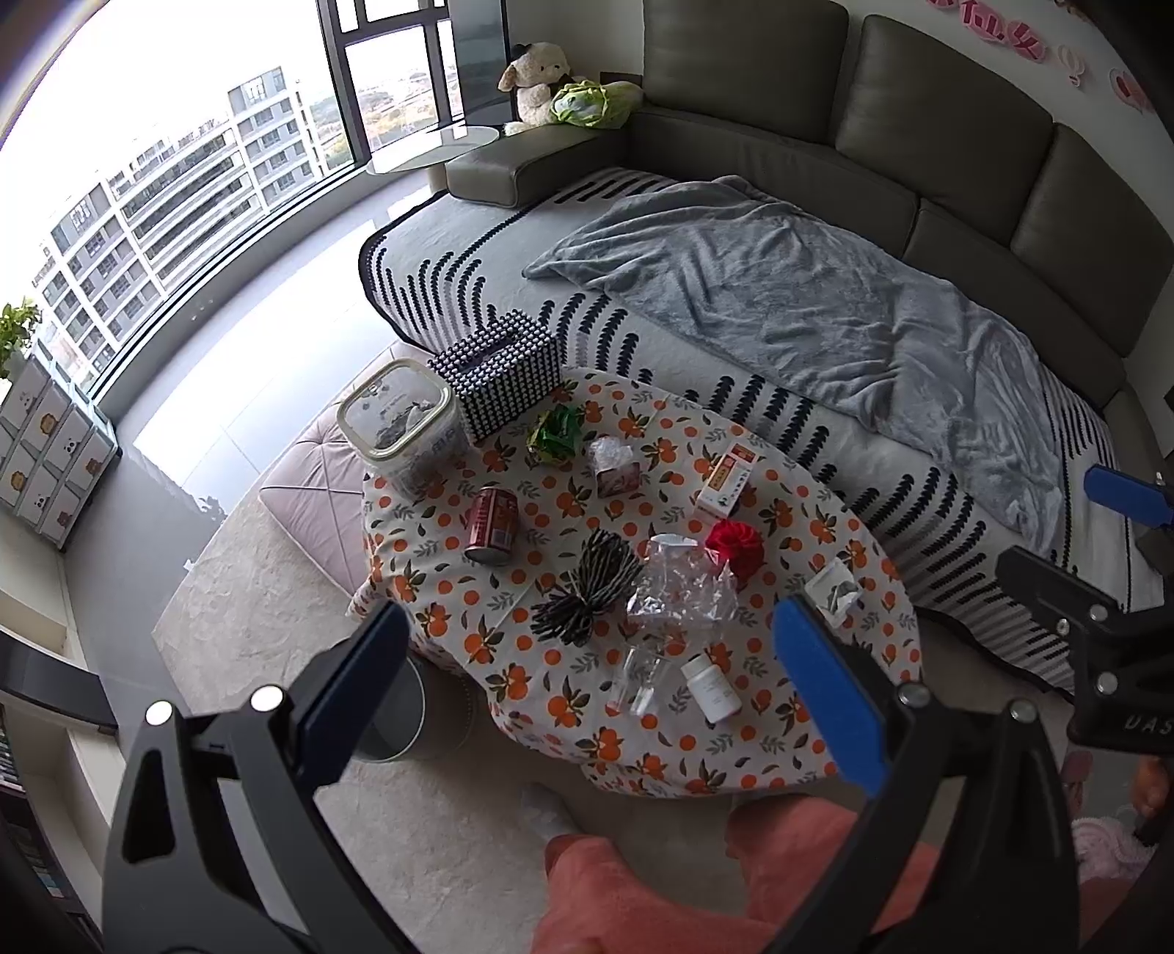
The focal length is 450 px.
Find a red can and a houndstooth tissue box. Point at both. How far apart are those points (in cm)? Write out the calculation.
Red can: pixel (495, 505), depth ≈ 57.5 cm
Houndstooth tissue box: pixel (503, 369), depth ≈ 63.6 cm
Difference across the image ≈ 19.3 cm
Depth difference = 63.6 - 57.5 = 6.1 cm
Distance = sqrt(difference across the image^2 + depth difference^2) = sqrt(19.3^2 + 6.1^2) = 20.2 cm
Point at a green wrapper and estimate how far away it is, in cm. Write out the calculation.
Location: (552, 442)
Opposite edges: (534, 428), (578, 439)
Apparent span = sqrt((578 - 534)^2 + (439 - 428)^2) = 45 px
True span ≈ 6.5 cm
Distance = focal length * true span / apparent span = 450 * 6.5 / 45 = 65.0 cm
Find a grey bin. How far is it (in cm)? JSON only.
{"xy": [442, 726], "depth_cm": 65.9}
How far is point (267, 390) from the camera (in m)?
1.389
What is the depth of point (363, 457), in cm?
53.5
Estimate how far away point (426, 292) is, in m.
0.998
